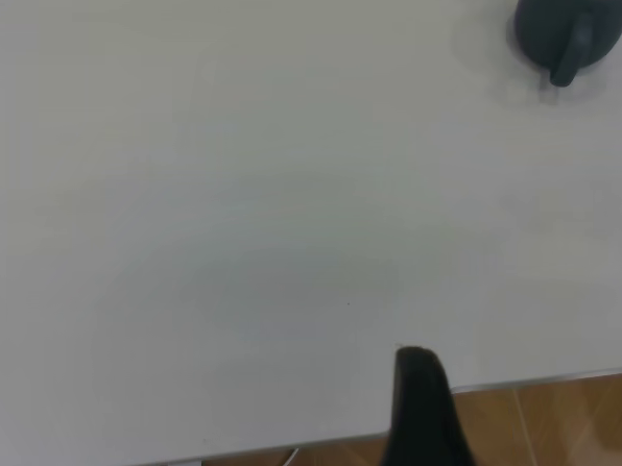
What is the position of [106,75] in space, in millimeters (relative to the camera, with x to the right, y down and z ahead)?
(-175, -136, 558)

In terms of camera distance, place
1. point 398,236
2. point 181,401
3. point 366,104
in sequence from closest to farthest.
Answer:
point 181,401 < point 398,236 < point 366,104

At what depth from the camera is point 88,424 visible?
43.4 centimetres

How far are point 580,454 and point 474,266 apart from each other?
924mm

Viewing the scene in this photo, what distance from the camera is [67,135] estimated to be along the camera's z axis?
0.532 meters

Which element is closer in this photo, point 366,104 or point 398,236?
point 398,236

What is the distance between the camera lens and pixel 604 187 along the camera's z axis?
50.6 centimetres

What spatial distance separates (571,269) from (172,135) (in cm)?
33.0

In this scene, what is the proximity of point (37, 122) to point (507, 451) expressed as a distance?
1.035 meters

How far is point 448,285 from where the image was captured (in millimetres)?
472

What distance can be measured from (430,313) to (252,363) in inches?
5.25

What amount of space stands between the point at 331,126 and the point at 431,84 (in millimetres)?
95

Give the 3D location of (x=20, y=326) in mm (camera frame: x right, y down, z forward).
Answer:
(-209, 68, 464)

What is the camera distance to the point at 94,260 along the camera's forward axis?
1.590 feet

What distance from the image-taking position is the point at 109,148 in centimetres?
52.6

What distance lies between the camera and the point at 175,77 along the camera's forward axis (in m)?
0.556

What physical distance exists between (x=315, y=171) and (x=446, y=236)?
0.115 metres

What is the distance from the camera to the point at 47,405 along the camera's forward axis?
440 mm

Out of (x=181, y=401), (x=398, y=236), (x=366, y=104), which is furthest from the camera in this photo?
(x=366, y=104)

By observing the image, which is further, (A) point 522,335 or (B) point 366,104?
(B) point 366,104

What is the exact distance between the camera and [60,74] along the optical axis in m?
0.558

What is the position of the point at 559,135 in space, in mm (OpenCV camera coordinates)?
(203, -80, 527)
